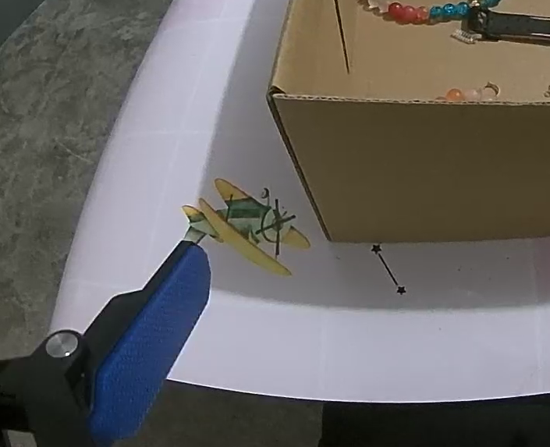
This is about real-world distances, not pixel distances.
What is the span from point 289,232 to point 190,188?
6.5 cm

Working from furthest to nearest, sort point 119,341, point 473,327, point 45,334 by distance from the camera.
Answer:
1. point 45,334
2. point 473,327
3. point 119,341

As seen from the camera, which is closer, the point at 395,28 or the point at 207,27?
the point at 395,28

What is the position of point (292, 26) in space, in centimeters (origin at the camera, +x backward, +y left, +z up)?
(-15.0, -0.4, 6.4)

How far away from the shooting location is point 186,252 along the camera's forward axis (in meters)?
0.11

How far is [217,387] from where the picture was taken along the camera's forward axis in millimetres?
220

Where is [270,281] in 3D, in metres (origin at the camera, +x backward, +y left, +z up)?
(-0.236, 0.003, -0.028)

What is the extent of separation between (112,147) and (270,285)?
148 mm

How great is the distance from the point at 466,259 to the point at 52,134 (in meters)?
1.03

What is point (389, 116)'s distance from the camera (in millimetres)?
137

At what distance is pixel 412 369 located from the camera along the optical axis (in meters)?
0.20

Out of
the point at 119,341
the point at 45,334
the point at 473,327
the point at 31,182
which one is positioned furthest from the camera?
the point at 31,182

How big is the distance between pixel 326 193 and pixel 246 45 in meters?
0.17

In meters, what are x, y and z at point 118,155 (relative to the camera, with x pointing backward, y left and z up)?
(-0.298, 0.103, 0.038)

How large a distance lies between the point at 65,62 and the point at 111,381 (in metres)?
1.24

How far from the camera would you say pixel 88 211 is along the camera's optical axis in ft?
0.95

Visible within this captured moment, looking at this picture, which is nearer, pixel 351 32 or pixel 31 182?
pixel 351 32

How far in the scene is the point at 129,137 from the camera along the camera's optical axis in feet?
0.98

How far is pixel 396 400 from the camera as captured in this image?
0.20m

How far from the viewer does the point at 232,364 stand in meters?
0.22

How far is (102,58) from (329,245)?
3.450 ft

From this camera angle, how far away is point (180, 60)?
0.32m
